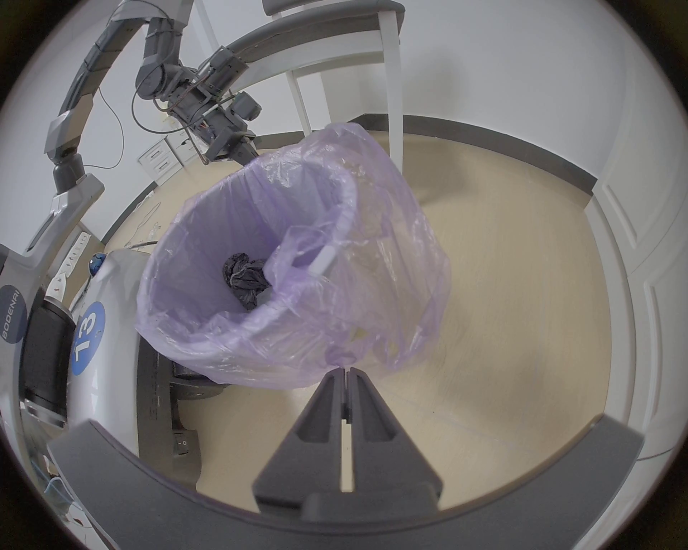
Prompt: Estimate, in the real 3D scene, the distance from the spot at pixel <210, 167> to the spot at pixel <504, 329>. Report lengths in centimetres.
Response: The distance separating the spot at pixel <210, 167> and the spot at pixel <504, 329> is roughly 179.2 cm.

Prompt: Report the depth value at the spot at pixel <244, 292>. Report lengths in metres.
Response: The spot at pixel <244, 292> appears at a camera distance of 0.249 m.

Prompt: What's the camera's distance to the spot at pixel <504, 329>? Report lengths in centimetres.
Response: Along the camera's viewing axis, the spot at pixel <504, 329> is 25.8 cm out.

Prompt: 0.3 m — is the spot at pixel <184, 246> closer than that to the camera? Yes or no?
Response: Yes.

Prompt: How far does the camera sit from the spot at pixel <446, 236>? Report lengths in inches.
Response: In this image, the depth of the spot at pixel <446, 236> is roughly 15.1 in.

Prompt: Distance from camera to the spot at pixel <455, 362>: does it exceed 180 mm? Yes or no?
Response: Yes.

